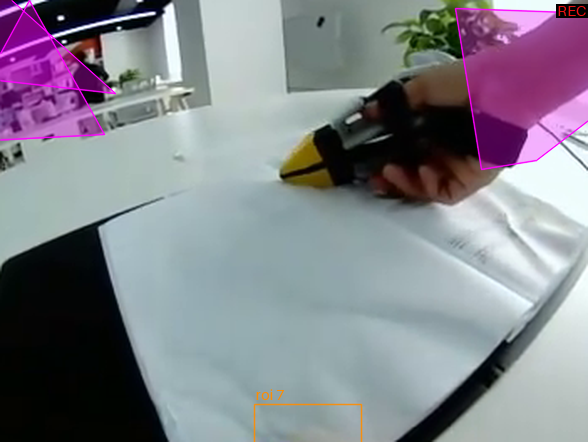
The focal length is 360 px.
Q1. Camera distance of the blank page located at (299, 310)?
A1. In camera coordinates, the blank page located at (299, 310) has a depth of 0.176 meters.

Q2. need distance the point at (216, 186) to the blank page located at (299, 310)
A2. The blank page located at (299, 310) lies at a distance from the point at (216, 186) of about 0.202 meters.

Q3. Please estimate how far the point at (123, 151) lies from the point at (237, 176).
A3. Taking depth into account, the point at (123, 151) and the point at (237, 176) are 0.358 meters apart.

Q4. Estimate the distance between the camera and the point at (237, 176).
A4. The point at (237, 176) appears at a camera distance of 0.361 meters.

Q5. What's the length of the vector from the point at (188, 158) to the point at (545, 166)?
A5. In the real scene, the point at (188, 158) and the point at (545, 166) are separated by 0.548 meters, point to point.

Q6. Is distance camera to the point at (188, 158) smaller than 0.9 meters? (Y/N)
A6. Y.

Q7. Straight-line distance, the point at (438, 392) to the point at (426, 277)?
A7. The real-world distance between the point at (438, 392) and the point at (426, 277) is approximately 0.077 meters.

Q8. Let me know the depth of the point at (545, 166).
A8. The estimated depth of the point at (545, 166) from the camera is 0.459 meters.

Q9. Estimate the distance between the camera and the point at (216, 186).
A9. From the viewpoint of this photo, the point at (216, 186) is 0.344 meters away.

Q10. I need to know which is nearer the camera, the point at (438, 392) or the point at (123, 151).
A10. When the point at (438, 392) and the point at (123, 151) are compared by distance to the camera, the closer is the point at (438, 392).

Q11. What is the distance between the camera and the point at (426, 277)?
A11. From the viewpoint of this photo, the point at (426, 277) is 0.191 meters away.

